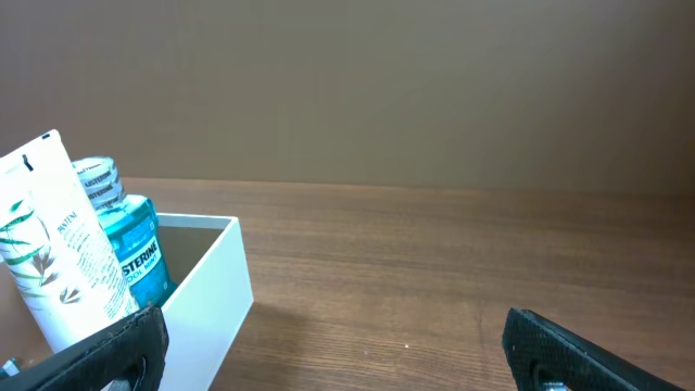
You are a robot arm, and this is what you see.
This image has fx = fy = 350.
**Could you estimate how far the Pantene tube at (57, 251) is from the fingertips of the gripper?**
15.7 centimeters

